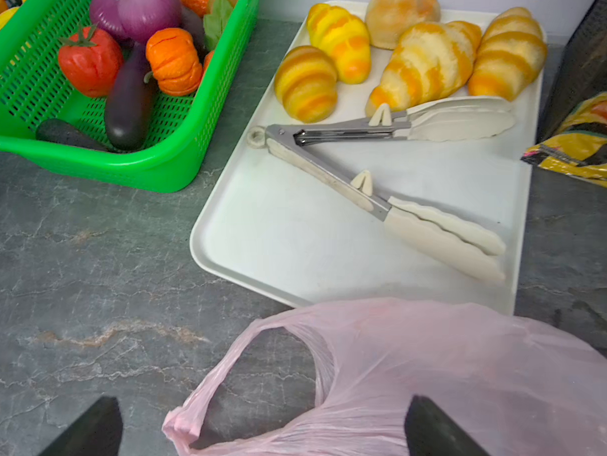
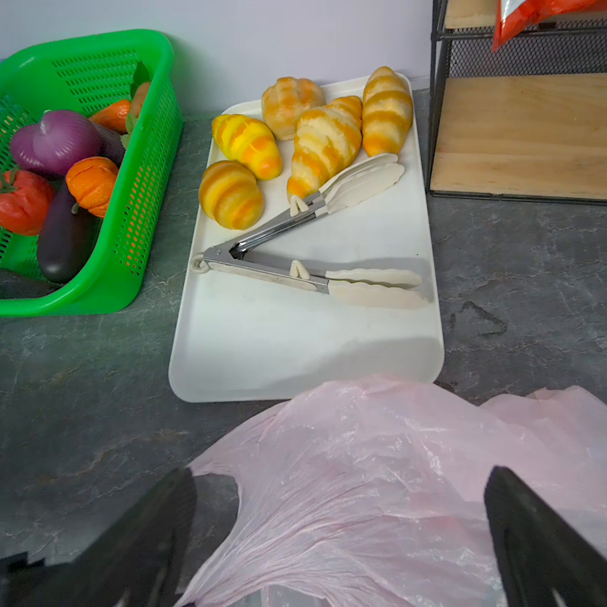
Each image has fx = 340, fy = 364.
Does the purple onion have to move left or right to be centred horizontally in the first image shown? right
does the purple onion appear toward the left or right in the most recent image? left
